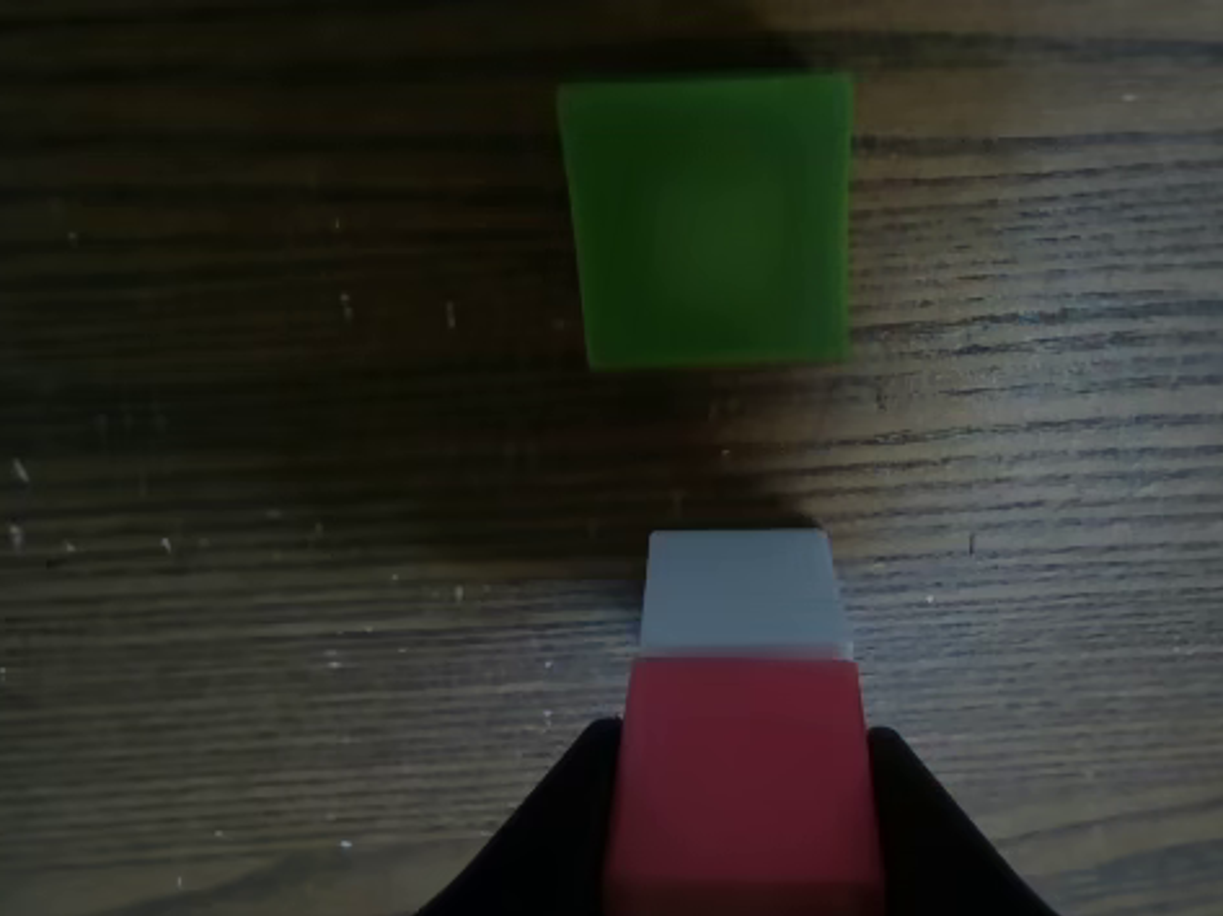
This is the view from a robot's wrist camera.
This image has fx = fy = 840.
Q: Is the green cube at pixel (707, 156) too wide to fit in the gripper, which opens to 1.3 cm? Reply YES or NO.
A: YES.
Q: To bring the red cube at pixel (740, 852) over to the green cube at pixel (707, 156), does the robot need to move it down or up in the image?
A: Up.
